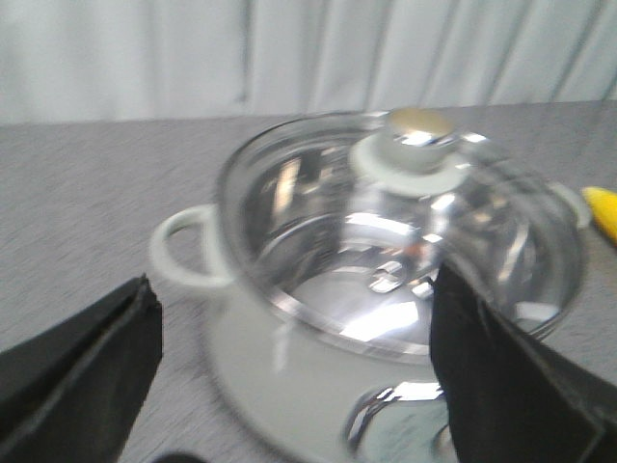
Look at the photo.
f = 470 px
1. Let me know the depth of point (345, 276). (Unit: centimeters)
Maybe 41.3 centimeters.
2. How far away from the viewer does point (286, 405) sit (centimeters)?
I'd say 26.6 centimeters.
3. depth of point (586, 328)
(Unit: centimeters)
42.1 centimeters.
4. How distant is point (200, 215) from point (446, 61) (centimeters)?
About 55.4 centimeters.
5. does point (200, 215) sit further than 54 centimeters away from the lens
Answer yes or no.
No
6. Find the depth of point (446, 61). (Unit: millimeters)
Approximately 726 millimeters.
